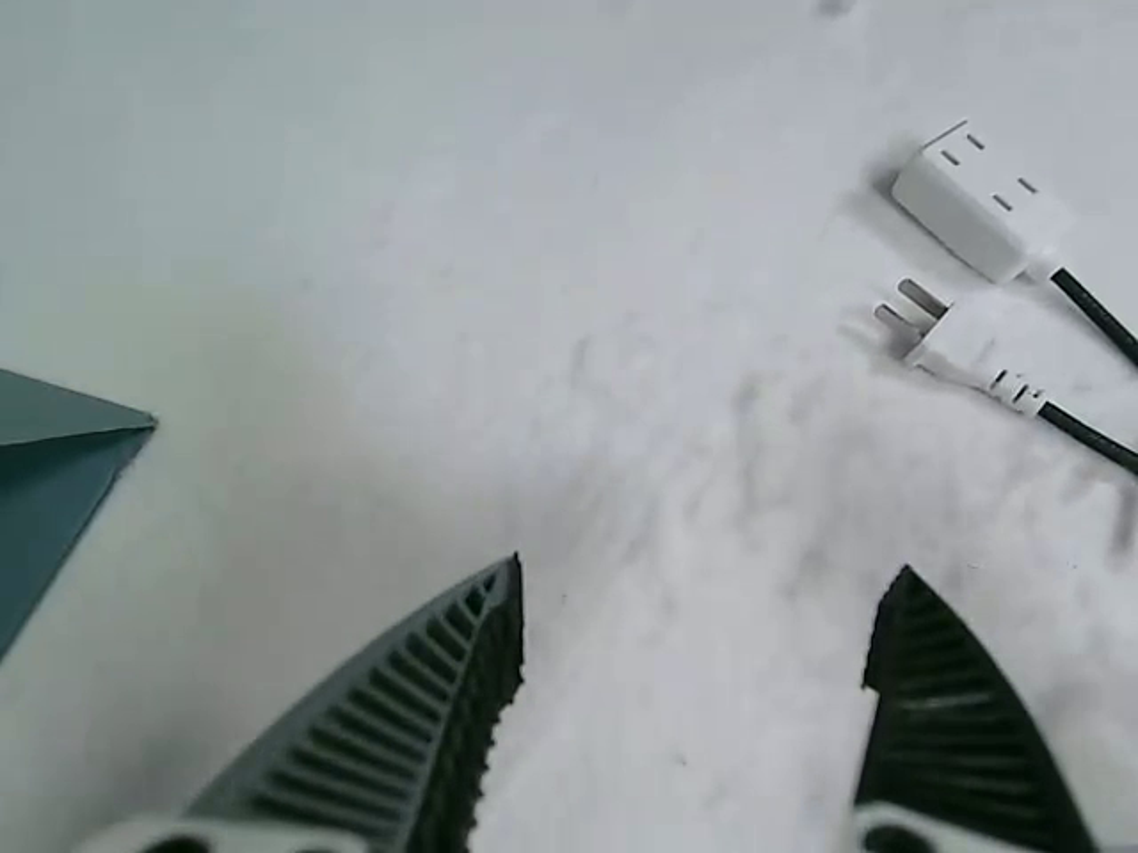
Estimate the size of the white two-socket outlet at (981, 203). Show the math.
Actual size ≈ 5.4 cm
Edges: (922, 150), (1054, 269)
Size in pixels = sqrt((1054 - 922)^2 + (269 - 150)^2) = 178 px
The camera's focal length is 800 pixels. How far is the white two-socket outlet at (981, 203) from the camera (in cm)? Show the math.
Depth = focal length * actual size / size in pixels = 800 * 5.4 / 178 = 24.3 cm
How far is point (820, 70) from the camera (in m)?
0.301
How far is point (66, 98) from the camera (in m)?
0.297
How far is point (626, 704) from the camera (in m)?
0.194
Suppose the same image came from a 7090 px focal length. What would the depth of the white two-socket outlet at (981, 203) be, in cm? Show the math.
Depth = focal length * actual size / size in pixels = 7090 * 5.4 / 178 = 215.1 cm
